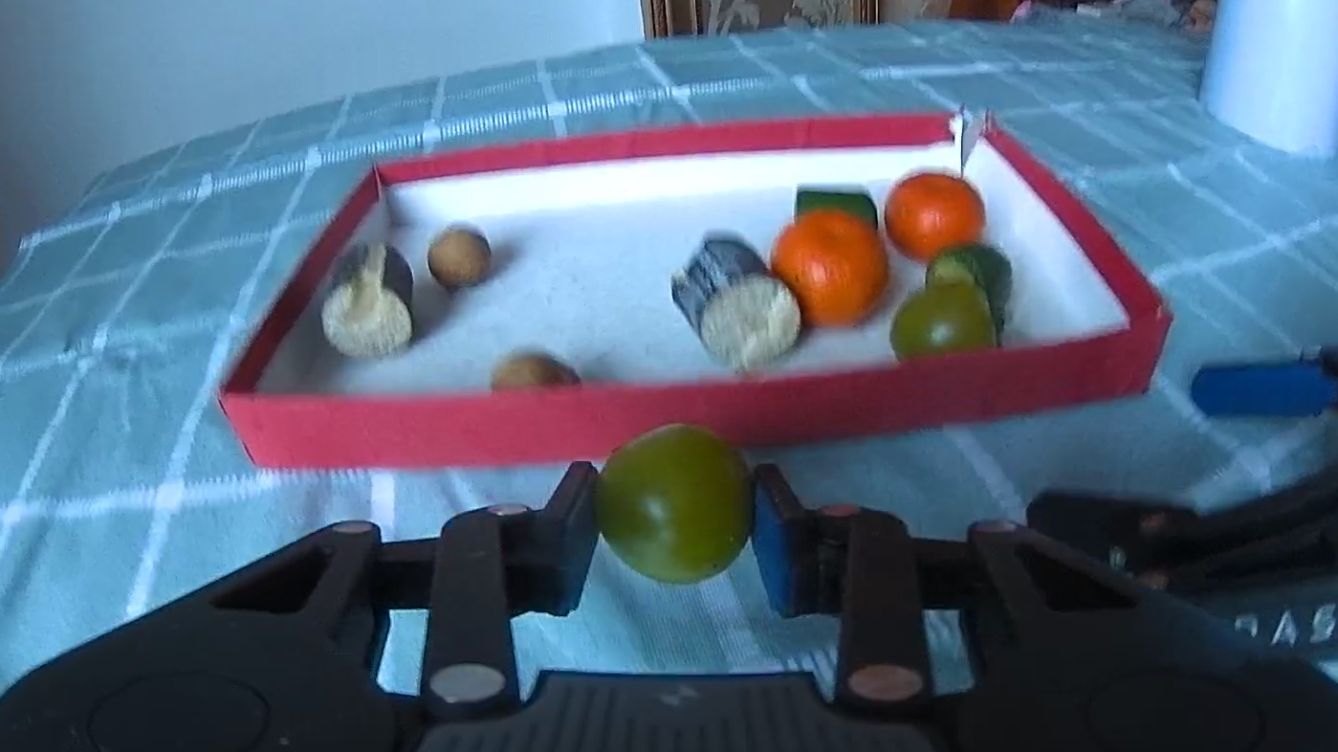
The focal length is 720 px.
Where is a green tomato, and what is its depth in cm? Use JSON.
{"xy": [674, 492], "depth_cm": 13.5}
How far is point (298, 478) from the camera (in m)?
0.209
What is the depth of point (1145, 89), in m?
0.530
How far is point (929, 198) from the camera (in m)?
0.283
